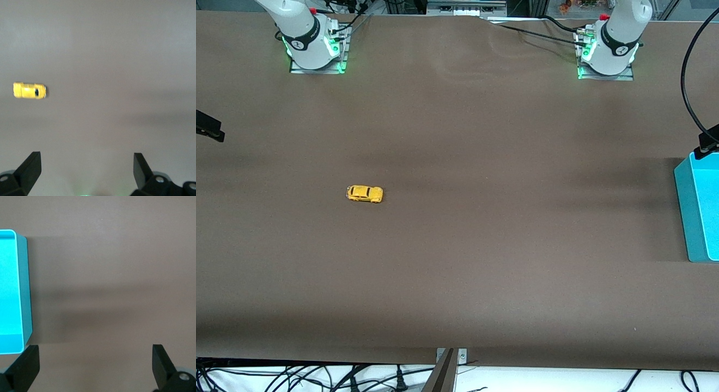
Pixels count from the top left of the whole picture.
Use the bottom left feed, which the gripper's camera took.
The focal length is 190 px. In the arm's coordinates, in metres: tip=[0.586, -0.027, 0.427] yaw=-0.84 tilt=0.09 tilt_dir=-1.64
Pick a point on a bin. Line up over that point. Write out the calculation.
Bin: pixel (23, 283)
Where the gripper would land: (95, 273)
Offset right in the image ≈ -0.196 m
Offset up in the image ≈ -0.011 m
Image right, in the arm's axes = (cos(yaw), sin(yaw)) = (cos(-0.84), sin(-0.84)) = (0.667, -0.745)
Image up, in the arm's axes = (-sin(yaw), cos(yaw)) = (0.745, 0.667)
Move = offset right × image right + offset up × image up = -0.196 × (0.667, -0.745) + (-0.011) × (0.745, 0.667) = (-0.139, 0.139) m
Target = tip + move = (0.586, -0.027) + (-0.139, 0.139) = (0.447, 0.112) m
Distance to move = √((-0.139)² + 0.139²) = 0.197 m
Already lined up (within 0.02 m)? 0.197 ≥ 0.02, so no
